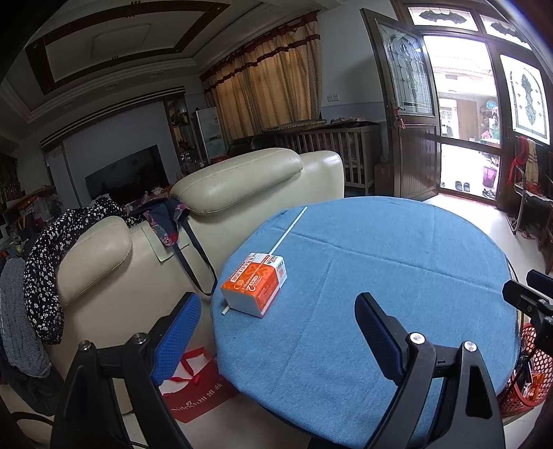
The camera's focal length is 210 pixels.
Does a 4 centimeters opening suffice to grasp the orange carton seen at 254,288 across its width? Answer: no
The orange carton seen at 254,288 — real length, in cm? Digits only. Answer: 14.9
Which is nearest the camera out of the orange carton seen at 254,288 and the bench seen at 397,262? Answer: orange carton
